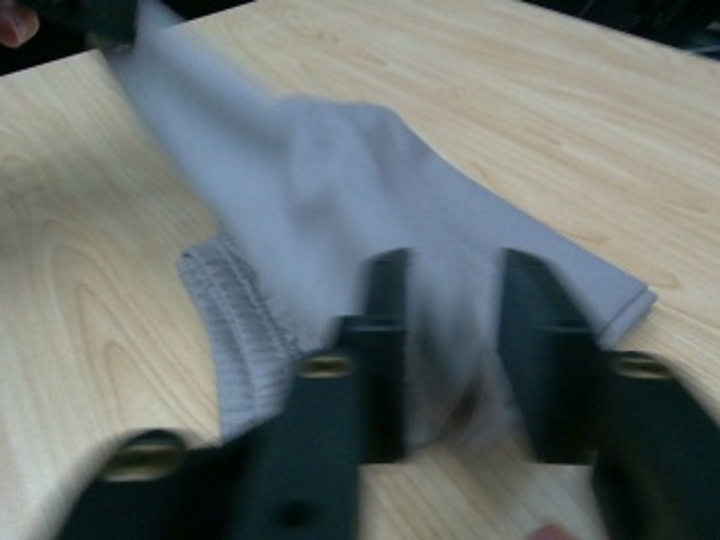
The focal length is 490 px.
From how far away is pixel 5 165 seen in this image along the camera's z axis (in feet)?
1.18

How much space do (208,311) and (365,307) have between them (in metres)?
0.17

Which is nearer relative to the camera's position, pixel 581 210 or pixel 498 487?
pixel 498 487

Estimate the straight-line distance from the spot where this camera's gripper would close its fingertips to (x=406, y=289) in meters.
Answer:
0.03

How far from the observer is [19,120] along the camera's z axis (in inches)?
15.90

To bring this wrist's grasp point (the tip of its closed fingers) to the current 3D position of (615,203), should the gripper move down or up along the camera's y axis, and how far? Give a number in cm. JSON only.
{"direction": "up", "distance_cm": 4.5}

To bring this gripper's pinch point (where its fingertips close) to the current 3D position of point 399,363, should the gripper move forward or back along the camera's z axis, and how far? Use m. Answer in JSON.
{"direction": "back", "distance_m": 0.035}

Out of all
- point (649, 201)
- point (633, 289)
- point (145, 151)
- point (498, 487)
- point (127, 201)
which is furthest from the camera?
point (145, 151)

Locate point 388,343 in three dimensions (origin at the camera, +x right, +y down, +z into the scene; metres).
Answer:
(0.004, 0.011, 0.075)

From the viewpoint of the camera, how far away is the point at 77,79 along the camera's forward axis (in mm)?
449

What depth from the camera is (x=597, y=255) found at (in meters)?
0.24

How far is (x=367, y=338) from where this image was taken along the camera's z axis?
76 millimetres

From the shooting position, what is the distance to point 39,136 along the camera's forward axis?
38.4 cm

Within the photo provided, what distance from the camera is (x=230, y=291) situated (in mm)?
242

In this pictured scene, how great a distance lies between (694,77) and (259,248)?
369 millimetres

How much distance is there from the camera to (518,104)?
1.159ft

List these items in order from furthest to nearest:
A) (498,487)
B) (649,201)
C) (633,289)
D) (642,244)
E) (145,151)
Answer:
1. (145,151)
2. (649,201)
3. (642,244)
4. (633,289)
5. (498,487)

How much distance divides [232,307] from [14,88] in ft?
1.19

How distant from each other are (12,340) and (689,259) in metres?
0.33

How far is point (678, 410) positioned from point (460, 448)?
0.443 ft

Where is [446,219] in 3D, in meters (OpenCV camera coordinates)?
(0.046, -0.027, 0.254)

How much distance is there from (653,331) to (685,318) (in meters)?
0.02

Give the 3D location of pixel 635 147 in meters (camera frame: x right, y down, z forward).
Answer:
(0.180, -0.080, 0.303)

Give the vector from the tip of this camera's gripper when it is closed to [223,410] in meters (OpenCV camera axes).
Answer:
(-0.073, 0.050, 0.090)

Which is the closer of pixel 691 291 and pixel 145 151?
pixel 691 291

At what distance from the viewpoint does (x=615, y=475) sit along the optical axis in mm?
60

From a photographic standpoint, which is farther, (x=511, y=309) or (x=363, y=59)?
(x=363, y=59)
